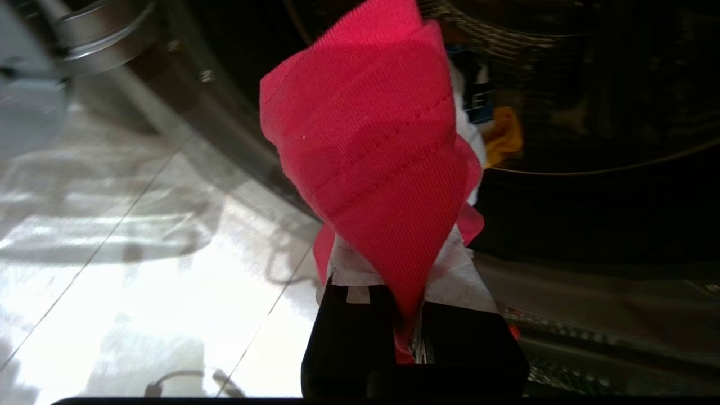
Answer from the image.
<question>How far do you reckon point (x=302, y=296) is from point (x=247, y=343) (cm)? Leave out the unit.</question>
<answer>13.4</answer>
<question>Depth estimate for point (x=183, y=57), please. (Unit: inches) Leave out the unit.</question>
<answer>13.3</answer>
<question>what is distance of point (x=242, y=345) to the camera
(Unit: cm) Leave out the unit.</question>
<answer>68.8</answer>
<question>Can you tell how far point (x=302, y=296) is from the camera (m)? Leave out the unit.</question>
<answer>0.727</answer>
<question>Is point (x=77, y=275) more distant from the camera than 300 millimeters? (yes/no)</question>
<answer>yes</answer>
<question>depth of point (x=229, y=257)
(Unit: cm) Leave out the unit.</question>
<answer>71.7</answer>
